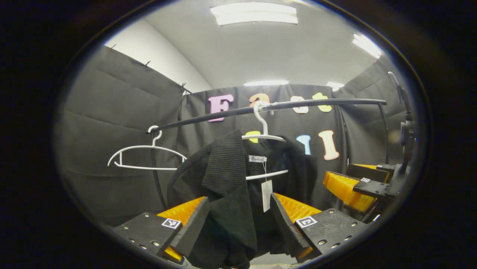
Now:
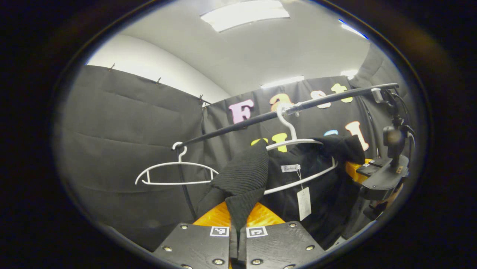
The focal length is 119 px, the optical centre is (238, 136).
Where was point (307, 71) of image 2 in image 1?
[294, 76]
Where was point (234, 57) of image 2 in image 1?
[226, 51]
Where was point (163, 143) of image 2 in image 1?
[138, 126]
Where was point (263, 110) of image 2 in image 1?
[241, 106]
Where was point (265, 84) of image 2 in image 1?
[249, 82]
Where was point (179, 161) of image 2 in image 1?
[153, 145]
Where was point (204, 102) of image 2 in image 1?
[185, 91]
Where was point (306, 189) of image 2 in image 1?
[269, 181]
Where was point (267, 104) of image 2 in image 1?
[246, 101]
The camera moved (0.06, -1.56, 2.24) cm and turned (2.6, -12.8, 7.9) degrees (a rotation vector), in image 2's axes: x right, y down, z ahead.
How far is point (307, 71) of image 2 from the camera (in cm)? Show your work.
Match in image 1: (294, 76)
Lens distortion: too large to triangulate
Depth ≈ 214.1 cm
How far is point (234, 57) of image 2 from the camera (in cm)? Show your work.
Match in image 1: (226, 51)
Lens distortion: too large to triangulate
Depth ≈ 197.9 cm
